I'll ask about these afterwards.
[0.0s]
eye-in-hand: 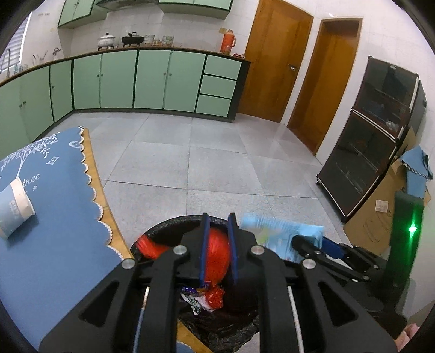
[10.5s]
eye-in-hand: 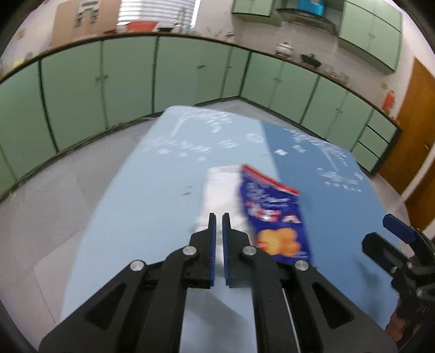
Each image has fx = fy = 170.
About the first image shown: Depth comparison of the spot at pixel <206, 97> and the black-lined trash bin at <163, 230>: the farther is the spot at pixel <206, 97>.
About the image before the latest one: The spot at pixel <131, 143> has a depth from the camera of 1.18 m.
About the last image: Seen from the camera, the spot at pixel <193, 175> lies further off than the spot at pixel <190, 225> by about 0.05 m.
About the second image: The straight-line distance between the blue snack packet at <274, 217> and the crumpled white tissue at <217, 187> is 0.07 m.
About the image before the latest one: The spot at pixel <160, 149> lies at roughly 1.18 m from the camera.
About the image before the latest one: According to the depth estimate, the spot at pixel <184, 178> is 1.00 m from the camera.
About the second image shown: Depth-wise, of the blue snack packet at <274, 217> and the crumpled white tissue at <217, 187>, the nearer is the blue snack packet.
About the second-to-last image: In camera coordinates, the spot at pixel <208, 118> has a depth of 1.84 m.
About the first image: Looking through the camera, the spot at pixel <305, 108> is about 2.18 m away.
